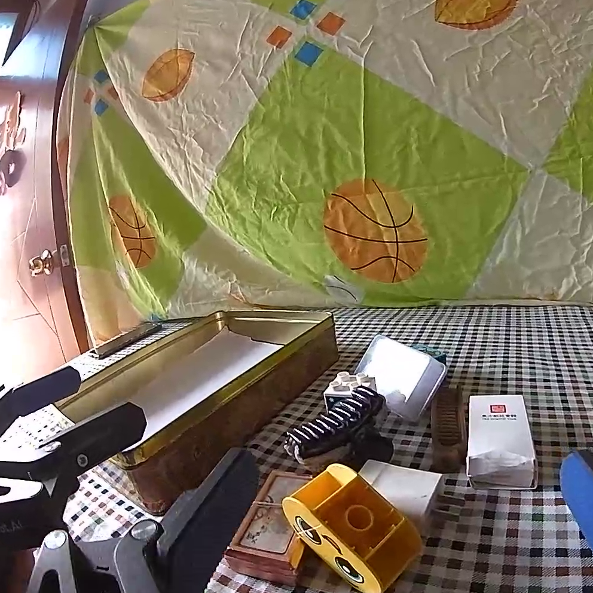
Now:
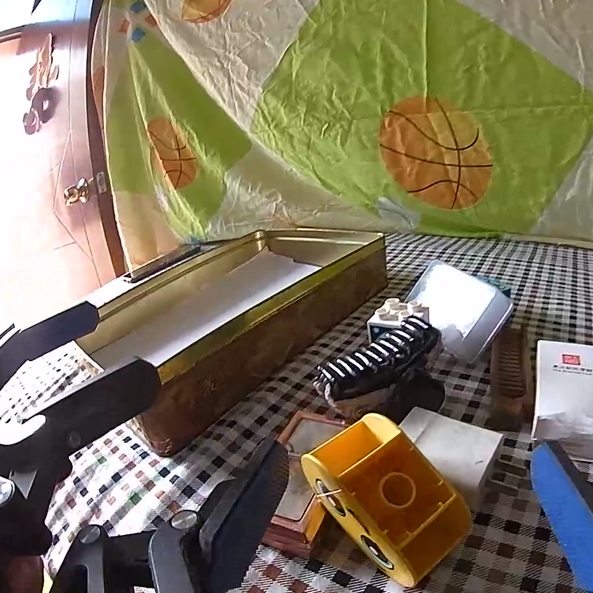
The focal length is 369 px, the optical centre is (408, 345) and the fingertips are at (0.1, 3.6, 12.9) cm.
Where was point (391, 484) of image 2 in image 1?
[354, 513]
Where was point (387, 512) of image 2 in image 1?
[352, 534]
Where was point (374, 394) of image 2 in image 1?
[334, 451]
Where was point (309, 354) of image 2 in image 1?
[275, 423]
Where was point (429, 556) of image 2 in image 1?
[391, 571]
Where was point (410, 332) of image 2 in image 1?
[360, 399]
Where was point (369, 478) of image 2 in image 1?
[337, 510]
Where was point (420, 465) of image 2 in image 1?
[375, 499]
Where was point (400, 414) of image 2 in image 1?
[357, 465]
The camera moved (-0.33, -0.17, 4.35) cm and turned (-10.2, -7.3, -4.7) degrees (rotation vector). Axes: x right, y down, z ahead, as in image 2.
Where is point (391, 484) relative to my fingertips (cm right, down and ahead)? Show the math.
In image 1: (354, 513)
Lens distortion: too large to triangulate
Depth by eye ≈ 11.6 cm
Right of the camera ≈ -0.6 cm
Down from the camera ≈ 4.6 cm
From the fingertips = (right, down, depth) - fingertips = (-0.6, 4.6, 11.6) - (0.1, 3.6, 12.9) = (-0.7, 1.0, -1.3) cm
Between the fingers? yes
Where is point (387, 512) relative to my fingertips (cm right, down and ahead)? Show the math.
In image 1: (352, 534)
Lens distortion: too large to triangulate
Depth by eye ≈ 11.0 cm
Right of the camera ≈ -0.7 cm
Down from the camera ≈ 5.4 cm
From the fingertips = (right, down, depth) - fingertips = (-0.7, 5.4, 11.0) - (0.1, 3.6, 12.9) = (-0.8, 1.8, -1.9) cm
Between the fingers? maybe
